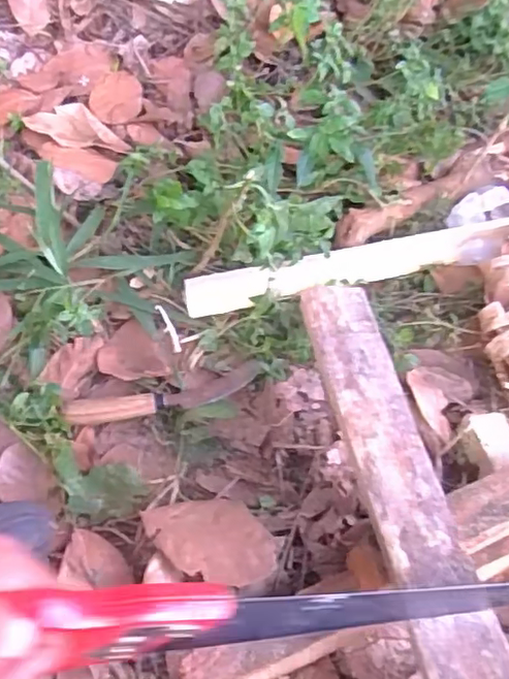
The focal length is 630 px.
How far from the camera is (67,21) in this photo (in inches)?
35.15

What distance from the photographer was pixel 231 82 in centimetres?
80.9

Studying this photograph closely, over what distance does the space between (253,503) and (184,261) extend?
11.24 inches

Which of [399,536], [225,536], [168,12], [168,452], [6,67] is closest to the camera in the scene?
[399,536]

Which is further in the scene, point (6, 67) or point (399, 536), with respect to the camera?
point (6, 67)

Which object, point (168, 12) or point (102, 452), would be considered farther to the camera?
point (168, 12)

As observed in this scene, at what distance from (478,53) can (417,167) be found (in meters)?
0.241

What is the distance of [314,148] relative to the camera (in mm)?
649

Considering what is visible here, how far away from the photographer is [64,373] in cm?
61.9

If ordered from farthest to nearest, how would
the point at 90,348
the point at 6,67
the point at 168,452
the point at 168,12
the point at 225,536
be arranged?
the point at 168,12 → the point at 6,67 → the point at 90,348 → the point at 168,452 → the point at 225,536

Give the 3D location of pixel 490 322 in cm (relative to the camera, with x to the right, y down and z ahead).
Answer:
(22.4, -1.6, 60.3)

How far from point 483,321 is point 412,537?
0.251 m

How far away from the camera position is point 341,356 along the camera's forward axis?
52.5 cm

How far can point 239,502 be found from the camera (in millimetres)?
527

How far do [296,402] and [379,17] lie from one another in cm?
58.2

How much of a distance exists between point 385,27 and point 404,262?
38.6 cm

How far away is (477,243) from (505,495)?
29.6 cm

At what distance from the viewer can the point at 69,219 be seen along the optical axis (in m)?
0.739

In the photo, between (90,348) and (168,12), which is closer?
(90,348)

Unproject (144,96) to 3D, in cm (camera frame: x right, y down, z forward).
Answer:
(-14.8, -32.6, 83.9)

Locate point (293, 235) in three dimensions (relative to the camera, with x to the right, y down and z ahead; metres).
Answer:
(0.040, -0.107, 0.649)

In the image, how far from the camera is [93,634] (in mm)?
296

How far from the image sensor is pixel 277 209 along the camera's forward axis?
0.637 metres
